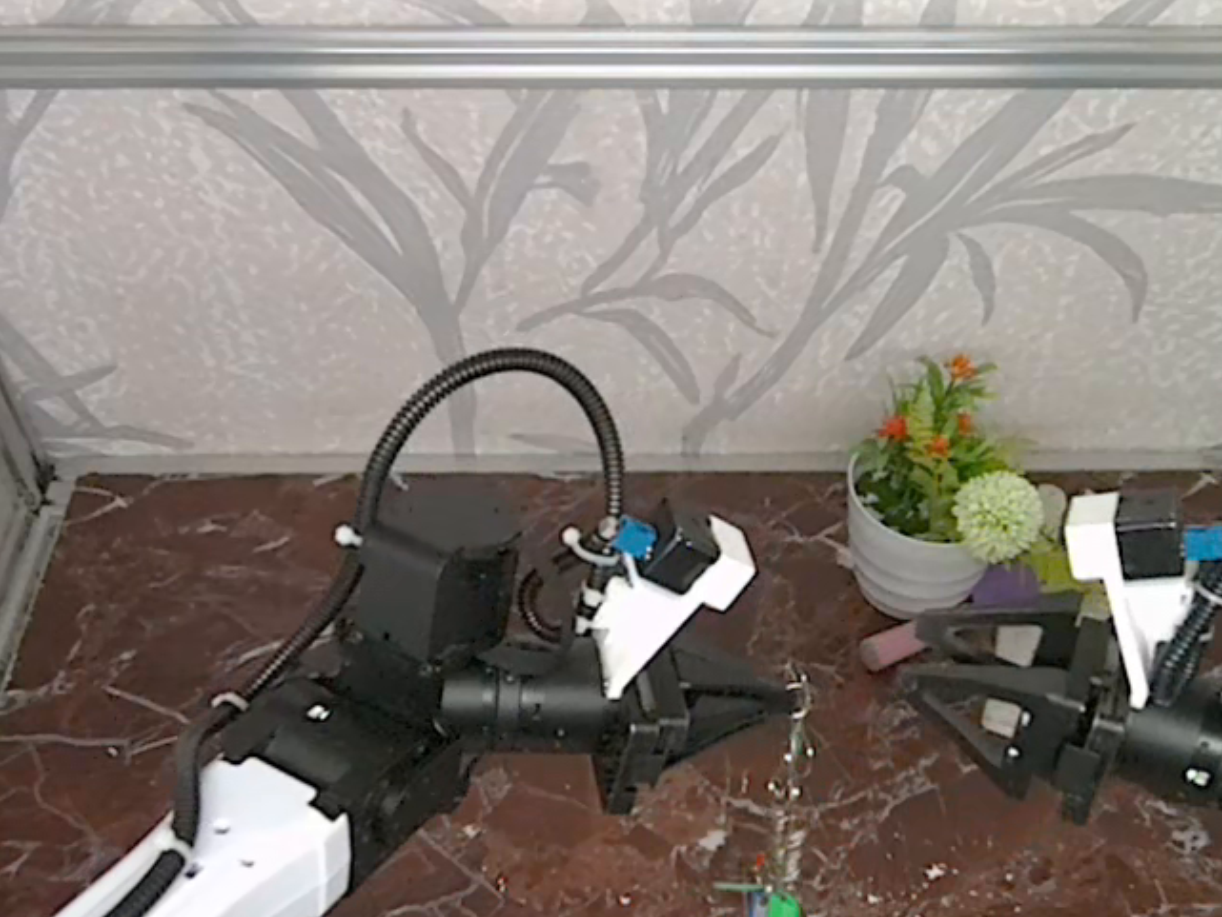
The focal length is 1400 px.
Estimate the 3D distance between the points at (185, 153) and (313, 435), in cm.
29.3
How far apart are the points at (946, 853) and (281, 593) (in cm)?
56.9
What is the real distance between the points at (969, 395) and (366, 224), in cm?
48.3
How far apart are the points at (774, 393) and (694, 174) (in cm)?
23.1
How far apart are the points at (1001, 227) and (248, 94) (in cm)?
58.2
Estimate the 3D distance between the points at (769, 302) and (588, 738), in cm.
60.4
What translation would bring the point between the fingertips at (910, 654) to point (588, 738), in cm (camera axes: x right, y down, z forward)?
-15.6, 3.9, -1.7
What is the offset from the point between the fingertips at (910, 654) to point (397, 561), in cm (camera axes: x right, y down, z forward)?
-23.3, -4.4, -9.7
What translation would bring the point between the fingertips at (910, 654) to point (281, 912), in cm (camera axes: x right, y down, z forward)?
-27.1, 9.4, -13.8
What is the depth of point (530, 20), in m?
0.978
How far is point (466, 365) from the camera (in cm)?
58.4
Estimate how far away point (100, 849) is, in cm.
100.3
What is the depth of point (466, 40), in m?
0.978
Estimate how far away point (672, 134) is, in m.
1.045
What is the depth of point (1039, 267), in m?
1.142
